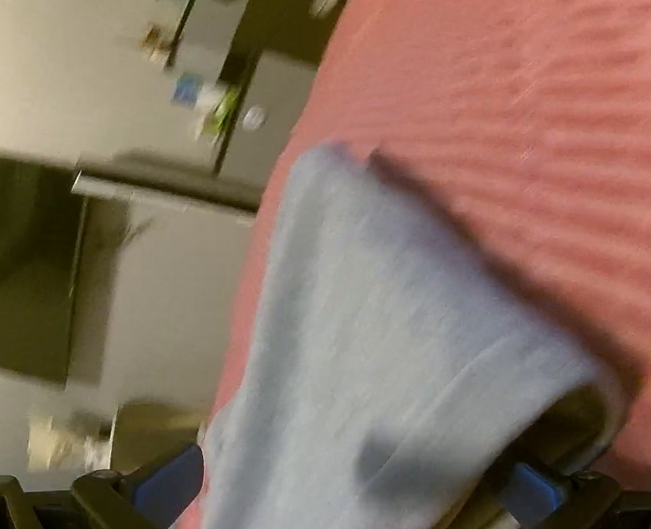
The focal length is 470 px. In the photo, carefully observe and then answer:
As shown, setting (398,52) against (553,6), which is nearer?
(553,6)

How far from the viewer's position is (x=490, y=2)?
229mm

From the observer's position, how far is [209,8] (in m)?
1.246

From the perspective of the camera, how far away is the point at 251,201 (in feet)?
5.495

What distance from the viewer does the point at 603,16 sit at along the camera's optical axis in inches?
5.81

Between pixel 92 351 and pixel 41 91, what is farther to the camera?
pixel 92 351

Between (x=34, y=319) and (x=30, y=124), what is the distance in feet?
2.723

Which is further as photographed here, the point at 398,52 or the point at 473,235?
the point at 398,52

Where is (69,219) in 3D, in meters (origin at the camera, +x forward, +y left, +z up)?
(1.721, 1.015, 0.210)

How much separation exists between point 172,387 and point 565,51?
7.479 ft

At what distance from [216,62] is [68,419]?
1836mm

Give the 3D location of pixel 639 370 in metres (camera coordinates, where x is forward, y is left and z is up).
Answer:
(0.108, -0.085, -0.026)

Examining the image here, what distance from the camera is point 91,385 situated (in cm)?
207.3

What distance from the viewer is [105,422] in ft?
7.058

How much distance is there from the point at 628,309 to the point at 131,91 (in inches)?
71.41

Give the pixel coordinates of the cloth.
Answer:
[390, 337]

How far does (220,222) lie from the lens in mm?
1950

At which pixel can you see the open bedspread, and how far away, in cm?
(627, 125), 12.8 cm

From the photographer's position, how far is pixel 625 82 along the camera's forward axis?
0.434 ft
